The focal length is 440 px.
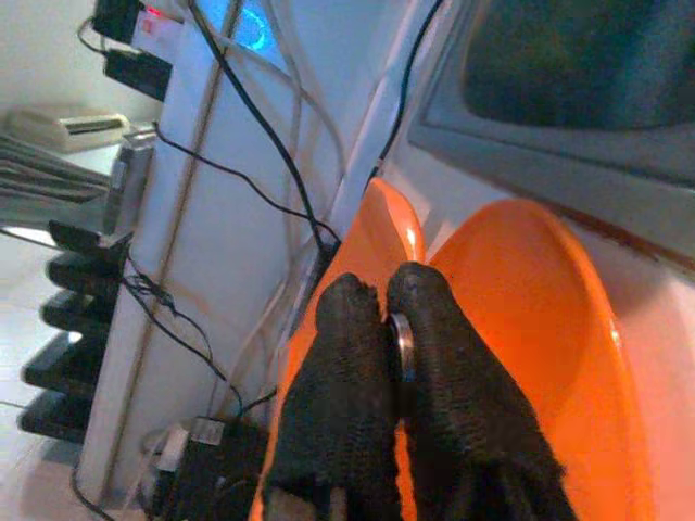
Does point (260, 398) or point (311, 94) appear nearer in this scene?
point (311, 94)

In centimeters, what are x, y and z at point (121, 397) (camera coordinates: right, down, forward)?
(-31.0, 18.0, 60.0)

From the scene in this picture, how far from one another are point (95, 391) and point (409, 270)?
0.699 meters

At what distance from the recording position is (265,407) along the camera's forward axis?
0.594m

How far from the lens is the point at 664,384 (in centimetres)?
10.8

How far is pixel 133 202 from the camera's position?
457 mm

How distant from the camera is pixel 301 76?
45.2 cm

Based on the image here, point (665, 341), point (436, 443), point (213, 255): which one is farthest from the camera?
point (213, 255)

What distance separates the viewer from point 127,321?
0.543m

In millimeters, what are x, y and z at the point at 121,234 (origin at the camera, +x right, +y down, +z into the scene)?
(-242, -33, 467)

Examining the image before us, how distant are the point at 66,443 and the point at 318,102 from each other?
0.708 meters

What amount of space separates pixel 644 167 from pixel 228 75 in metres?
0.363

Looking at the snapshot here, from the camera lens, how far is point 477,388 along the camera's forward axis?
0.206 ft

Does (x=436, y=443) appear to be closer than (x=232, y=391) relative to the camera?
Yes

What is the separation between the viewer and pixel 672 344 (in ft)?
0.361

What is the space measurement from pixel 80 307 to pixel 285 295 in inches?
12.84

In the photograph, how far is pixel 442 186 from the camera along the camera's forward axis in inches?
12.28

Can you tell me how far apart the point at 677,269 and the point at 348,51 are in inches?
16.17

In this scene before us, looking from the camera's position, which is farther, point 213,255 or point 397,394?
point 213,255

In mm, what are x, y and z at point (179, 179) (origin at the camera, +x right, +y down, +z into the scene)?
(-181, -93, 472)

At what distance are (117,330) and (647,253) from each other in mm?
570

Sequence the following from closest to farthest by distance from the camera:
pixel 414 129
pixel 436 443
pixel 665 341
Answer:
1. pixel 436 443
2. pixel 665 341
3. pixel 414 129

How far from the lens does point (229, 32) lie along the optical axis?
1.387 ft
